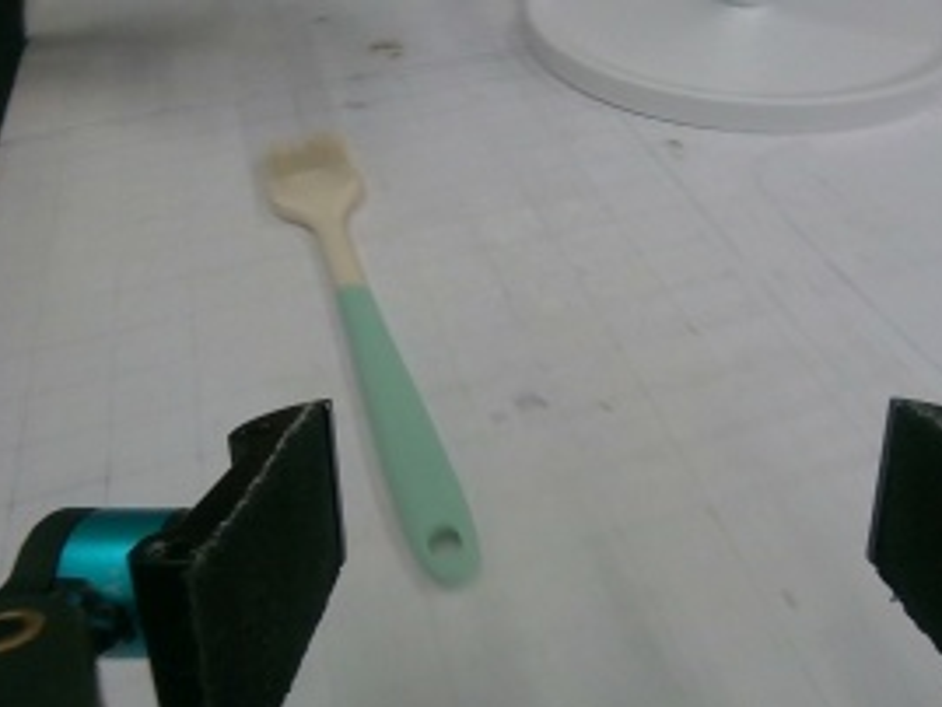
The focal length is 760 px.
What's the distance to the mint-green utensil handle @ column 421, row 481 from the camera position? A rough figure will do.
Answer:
Depth: 19 centimetres.
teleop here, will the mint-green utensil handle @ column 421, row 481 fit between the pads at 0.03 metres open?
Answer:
yes
